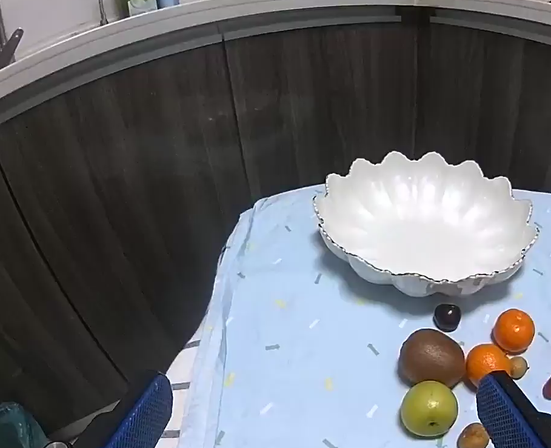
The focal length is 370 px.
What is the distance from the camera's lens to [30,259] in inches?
20.77

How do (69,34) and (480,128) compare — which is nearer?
(480,128)

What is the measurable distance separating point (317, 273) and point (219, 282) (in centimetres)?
12.1

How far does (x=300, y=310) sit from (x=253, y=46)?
0.434 meters

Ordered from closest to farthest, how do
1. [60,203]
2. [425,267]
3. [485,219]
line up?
[425,267] → [485,219] → [60,203]

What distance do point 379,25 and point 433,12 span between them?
0.414ft

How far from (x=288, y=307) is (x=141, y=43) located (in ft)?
1.418

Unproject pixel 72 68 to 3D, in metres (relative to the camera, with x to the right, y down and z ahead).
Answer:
(-0.298, -0.230, 0.450)

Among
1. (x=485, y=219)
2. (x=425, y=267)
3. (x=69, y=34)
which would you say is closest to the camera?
(x=425, y=267)

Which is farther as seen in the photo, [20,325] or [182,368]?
[20,325]

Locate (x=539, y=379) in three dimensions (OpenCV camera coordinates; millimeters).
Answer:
(253, 146, 271)

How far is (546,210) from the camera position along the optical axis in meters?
0.490

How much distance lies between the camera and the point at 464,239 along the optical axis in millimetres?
459

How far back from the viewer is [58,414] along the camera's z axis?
66.6 centimetres

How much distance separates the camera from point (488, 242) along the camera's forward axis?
0.436 meters

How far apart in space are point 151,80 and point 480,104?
0.607 meters

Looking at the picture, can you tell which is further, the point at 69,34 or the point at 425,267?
the point at 69,34

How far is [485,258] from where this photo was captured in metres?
0.418

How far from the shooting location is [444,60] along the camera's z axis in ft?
2.218

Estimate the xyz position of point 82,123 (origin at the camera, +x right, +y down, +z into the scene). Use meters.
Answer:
(-0.293, -0.156, 0.497)

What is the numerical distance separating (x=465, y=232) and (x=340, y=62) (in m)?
0.403

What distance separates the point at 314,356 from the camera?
13.73 inches

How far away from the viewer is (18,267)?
52.1 cm
